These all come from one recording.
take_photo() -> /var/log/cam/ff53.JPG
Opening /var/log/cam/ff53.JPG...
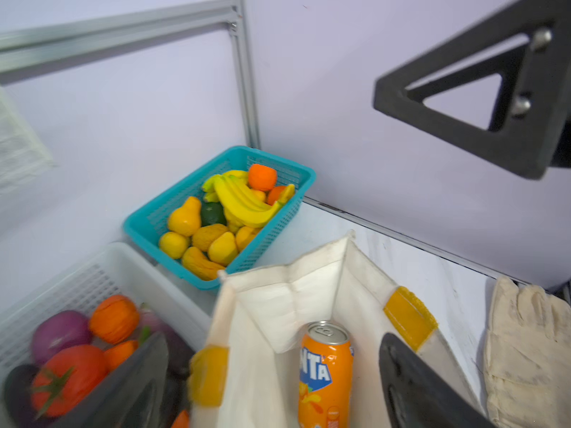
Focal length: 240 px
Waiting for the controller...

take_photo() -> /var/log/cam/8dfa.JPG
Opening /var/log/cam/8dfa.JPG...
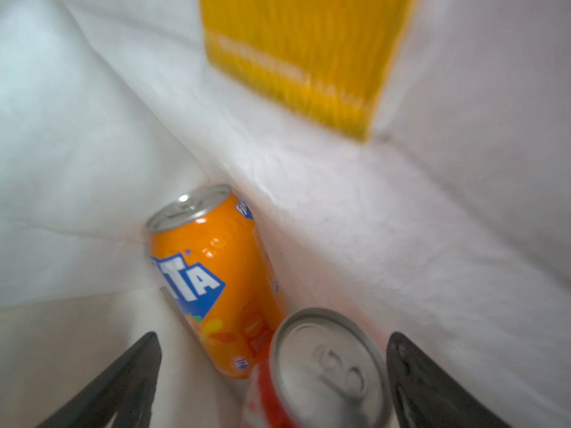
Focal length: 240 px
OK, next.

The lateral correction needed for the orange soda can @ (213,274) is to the left.
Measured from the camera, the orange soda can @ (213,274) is 126mm away.
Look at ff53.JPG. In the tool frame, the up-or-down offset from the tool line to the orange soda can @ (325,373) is 193mm down.
